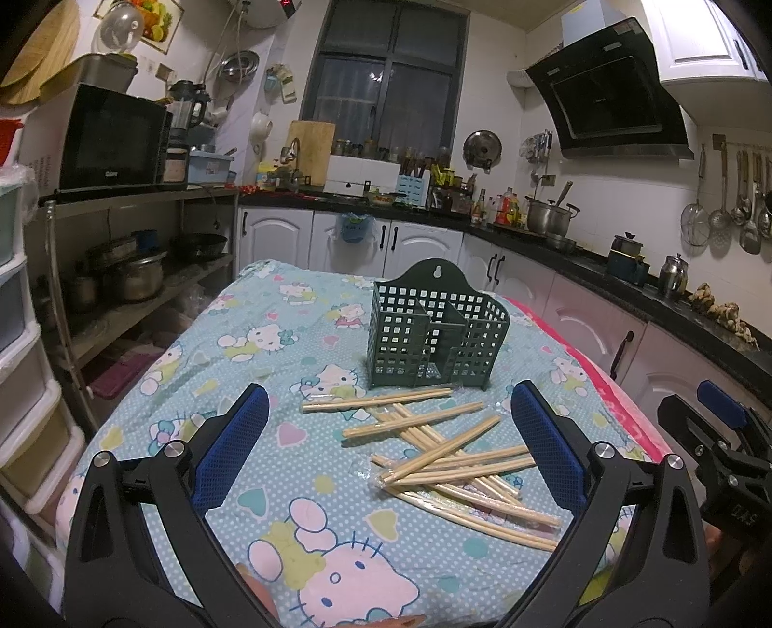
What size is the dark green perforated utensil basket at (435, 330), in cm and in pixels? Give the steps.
Physical size ~ 17.2 cm
Edge pixels: (437, 384), (440, 259)
Size in the image = sqrt((440 - 437)**2 + (384 - 259)**2) = 125 px
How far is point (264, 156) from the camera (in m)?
1.79
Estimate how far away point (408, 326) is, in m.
0.35
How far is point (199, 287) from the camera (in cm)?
110.8
